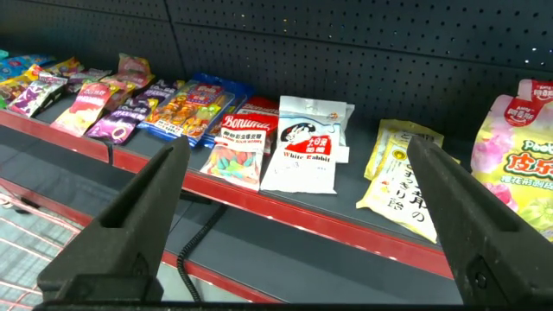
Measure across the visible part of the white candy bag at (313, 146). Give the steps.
Actual size ≈ 11.6 cm
Edge pixels: (277, 142), (337, 150)
Size in the image = sqrt((337 - 277)^2 + (150 - 142)^2) = 61 px
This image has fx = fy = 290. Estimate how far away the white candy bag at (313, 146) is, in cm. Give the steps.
Depth = focal length * actual size / size in the image = 290 * 11.6 / 61 = 55.1 cm
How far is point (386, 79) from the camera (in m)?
0.60
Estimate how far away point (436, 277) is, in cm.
79.9
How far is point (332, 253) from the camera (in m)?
0.86
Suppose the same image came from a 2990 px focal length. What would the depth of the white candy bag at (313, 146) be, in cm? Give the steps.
Depth = focal length * actual size / size in the image = 2990 * 11.6 / 61 = 568.6 cm
